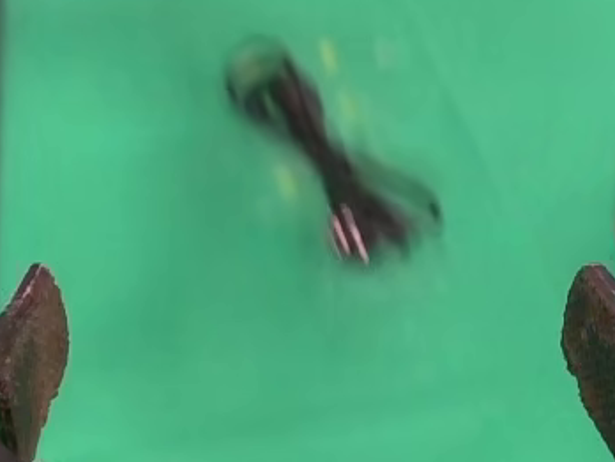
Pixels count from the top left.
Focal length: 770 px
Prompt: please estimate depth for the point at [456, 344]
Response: Roughly 44.1 centimeters from the viewpoint.

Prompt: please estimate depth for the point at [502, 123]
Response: Roughly 55.2 centimeters from the viewpoint.

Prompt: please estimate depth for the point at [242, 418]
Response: Roughly 39.9 centimeters from the viewpoint.

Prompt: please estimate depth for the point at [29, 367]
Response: Roughly 12.0 centimeters from the viewpoint.

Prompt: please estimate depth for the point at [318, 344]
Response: Roughly 43.0 centimeters from the viewpoint.

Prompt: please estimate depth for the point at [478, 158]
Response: Roughly 52.8 centimeters from the viewpoint.

